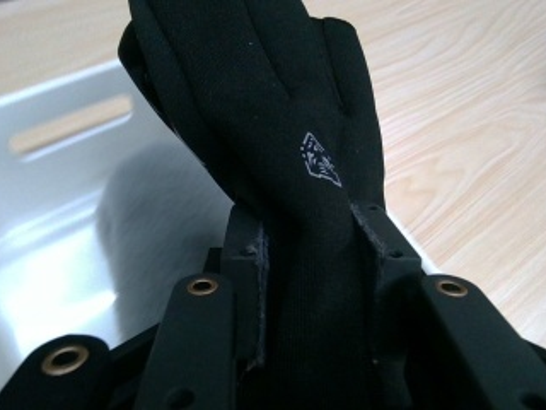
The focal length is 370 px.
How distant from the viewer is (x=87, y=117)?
294 mm

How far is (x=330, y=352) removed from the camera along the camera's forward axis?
83 mm

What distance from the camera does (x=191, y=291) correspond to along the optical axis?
6.9 centimetres

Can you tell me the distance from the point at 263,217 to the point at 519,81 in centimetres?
43.5

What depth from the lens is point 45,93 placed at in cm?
19.4

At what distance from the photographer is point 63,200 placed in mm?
254

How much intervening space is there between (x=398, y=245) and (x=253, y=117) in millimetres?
45

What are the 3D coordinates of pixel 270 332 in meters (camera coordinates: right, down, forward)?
(-0.001, 0.030, 0.088)

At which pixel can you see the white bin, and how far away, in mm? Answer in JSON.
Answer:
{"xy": [19, 238], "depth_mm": 242}

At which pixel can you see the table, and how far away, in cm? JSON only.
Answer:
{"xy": [507, 171], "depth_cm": 34.0}

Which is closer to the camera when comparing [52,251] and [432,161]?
[52,251]

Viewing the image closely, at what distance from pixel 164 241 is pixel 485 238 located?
254mm

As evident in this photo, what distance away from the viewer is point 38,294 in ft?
0.754

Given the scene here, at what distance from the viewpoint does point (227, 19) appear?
3.76 inches

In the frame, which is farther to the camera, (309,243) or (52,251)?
(52,251)

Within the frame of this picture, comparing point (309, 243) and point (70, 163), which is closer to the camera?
point (309, 243)

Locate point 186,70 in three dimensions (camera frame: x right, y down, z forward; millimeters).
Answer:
(-21, -33, 92)

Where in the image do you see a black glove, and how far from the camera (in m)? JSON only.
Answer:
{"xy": [268, 103], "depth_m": 0.093}

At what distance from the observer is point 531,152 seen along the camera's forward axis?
35.6 cm
